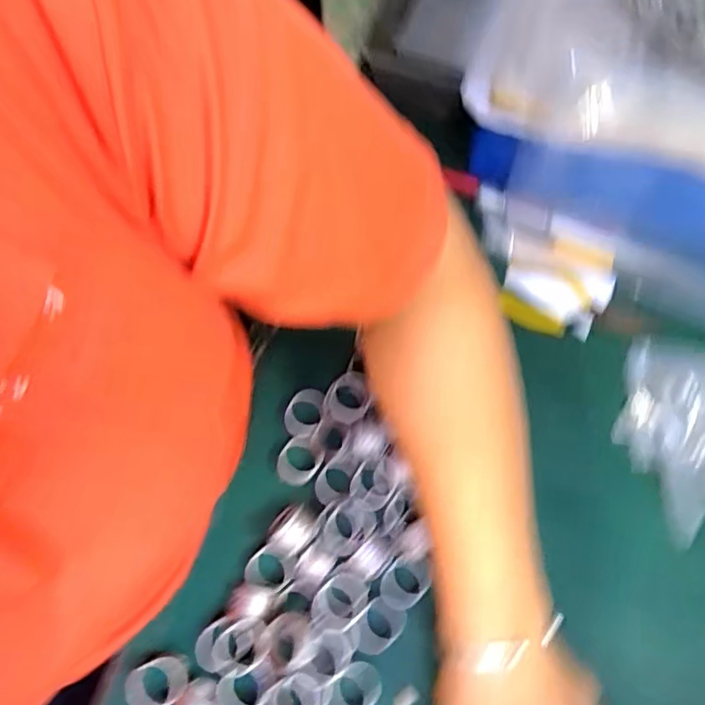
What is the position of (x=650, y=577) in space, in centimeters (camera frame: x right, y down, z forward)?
(20.6, 15.6, 36.4)

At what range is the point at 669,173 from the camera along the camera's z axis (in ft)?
1.119

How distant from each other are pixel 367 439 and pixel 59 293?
0.732 ft

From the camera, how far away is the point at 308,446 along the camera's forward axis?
1.178ft

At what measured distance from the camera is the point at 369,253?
0.692 ft

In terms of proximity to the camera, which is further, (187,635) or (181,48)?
(187,635)

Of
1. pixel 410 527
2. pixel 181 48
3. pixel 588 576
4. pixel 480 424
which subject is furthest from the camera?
pixel 588 576

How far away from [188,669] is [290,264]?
273 mm

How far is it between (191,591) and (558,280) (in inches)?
13.68

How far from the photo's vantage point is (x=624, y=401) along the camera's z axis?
384 millimetres

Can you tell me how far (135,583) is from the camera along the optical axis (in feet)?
0.911

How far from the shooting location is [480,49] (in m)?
0.427

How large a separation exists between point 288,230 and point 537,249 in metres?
0.284

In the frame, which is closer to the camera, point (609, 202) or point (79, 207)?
point (79, 207)

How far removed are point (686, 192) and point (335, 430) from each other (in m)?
0.280

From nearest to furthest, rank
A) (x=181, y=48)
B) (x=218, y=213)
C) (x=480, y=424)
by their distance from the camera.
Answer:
(x=181, y=48) → (x=218, y=213) → (x=480, y=424)

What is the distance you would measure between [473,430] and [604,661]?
0.234 m

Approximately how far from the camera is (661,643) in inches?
13.87

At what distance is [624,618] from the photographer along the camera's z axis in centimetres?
36.2

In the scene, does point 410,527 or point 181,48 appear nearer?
point 181,48

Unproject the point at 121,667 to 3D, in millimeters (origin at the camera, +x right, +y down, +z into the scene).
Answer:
(-147, 200, 334)

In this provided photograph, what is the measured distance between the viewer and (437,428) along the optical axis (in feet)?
0.827

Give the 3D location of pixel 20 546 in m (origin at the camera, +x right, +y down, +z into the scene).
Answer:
(-0.130, 0.076, 0.206)
